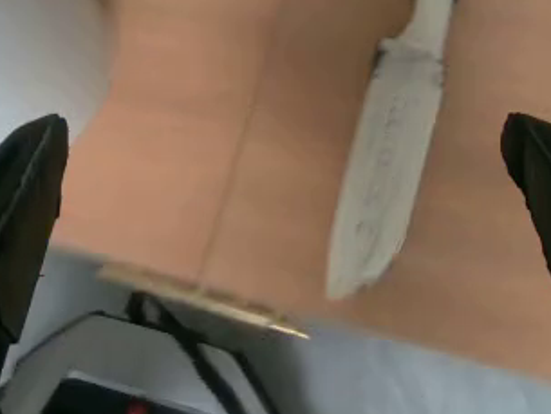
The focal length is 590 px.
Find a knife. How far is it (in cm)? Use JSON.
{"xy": [405, 87], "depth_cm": 34.2}
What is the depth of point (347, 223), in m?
0.326
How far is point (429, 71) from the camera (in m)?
0.347
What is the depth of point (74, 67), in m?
0.361
